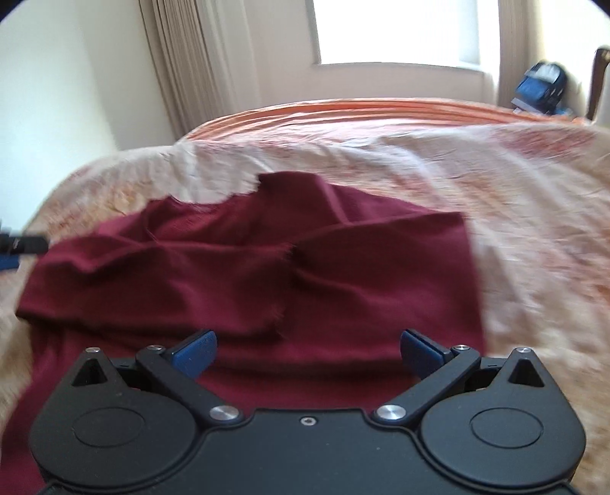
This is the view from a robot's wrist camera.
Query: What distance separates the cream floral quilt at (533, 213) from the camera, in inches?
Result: ~11.3 in
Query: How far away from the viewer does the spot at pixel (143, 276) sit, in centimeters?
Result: ~25.1 cm
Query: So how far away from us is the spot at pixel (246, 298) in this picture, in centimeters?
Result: ~24.0 cm
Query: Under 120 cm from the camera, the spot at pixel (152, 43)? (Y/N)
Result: N
